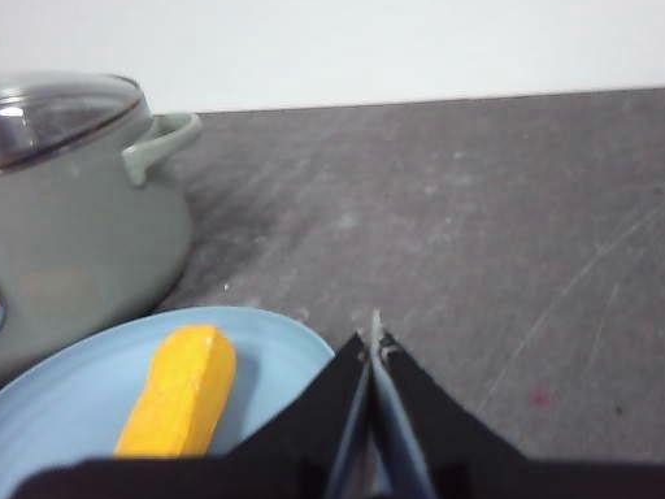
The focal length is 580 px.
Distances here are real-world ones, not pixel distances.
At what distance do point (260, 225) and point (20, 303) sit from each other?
0.219 m

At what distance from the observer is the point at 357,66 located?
765 mm

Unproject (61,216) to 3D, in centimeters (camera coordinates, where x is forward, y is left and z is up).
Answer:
(33.4, 14.8, 1.8)

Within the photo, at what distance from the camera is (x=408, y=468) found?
3.38 inches

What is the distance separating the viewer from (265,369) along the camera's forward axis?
342mm

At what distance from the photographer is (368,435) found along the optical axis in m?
0.117

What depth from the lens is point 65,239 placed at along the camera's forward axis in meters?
0.338

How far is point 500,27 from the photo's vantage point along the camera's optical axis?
68.7cm

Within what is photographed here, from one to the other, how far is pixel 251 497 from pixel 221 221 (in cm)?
49.3

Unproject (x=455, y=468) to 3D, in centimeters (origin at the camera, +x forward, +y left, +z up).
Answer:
(6.6, -1.4, -2.5)

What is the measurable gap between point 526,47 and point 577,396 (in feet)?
1.717

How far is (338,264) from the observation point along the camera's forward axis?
0.438 m

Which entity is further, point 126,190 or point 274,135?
point 274,135

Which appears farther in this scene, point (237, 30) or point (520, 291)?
point (237, 30)

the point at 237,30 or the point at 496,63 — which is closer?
the point at 496,63

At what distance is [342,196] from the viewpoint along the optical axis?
541mm

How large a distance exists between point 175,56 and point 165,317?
570 mm
